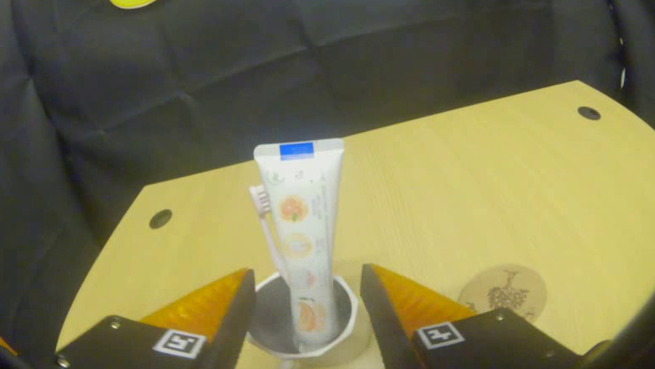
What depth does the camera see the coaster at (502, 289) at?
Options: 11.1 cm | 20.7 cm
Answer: 20.7 cm
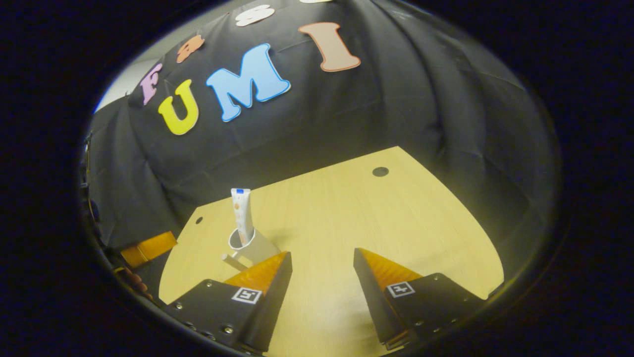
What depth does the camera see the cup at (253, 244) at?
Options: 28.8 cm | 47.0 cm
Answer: 28.8 cm
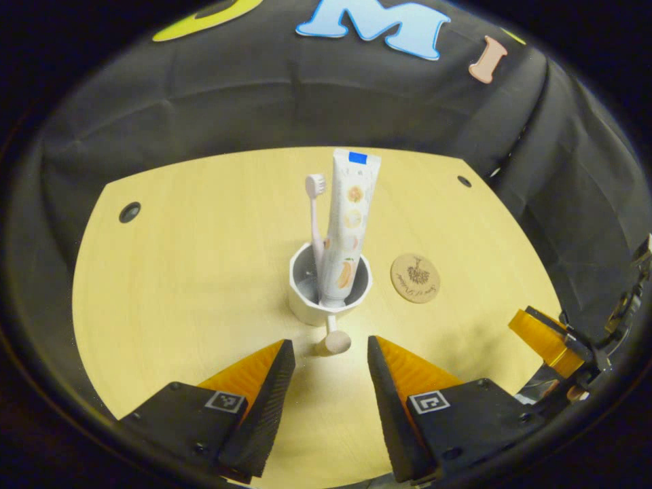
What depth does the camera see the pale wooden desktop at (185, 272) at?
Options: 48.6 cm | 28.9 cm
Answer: 28.9 cm
